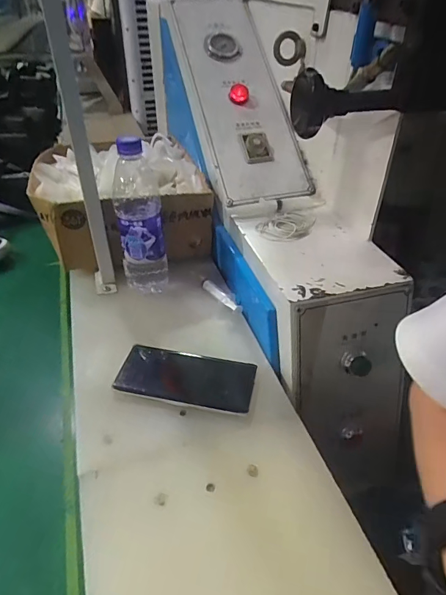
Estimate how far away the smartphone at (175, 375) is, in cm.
49.6
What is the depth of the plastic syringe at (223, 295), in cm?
62.2
